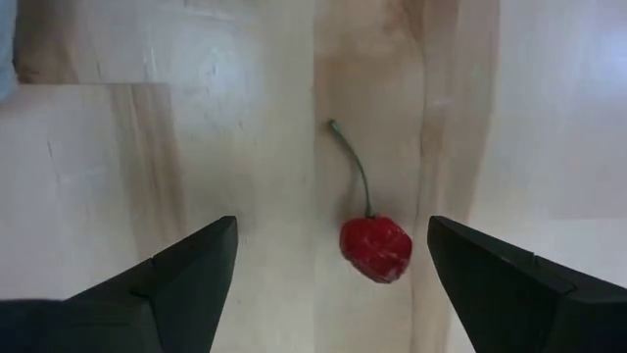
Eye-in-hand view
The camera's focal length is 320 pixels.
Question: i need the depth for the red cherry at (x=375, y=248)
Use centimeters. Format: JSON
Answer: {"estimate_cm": 9.7}

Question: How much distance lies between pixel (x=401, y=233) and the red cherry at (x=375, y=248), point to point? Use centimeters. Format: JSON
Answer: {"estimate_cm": 1.0}

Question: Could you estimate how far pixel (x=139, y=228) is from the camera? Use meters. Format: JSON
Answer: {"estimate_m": 0.109}

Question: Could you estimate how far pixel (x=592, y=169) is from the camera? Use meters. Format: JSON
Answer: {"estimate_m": 0.116}

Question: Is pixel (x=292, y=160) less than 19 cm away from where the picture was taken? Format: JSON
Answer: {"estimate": true}

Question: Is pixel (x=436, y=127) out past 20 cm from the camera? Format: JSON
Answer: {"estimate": false}

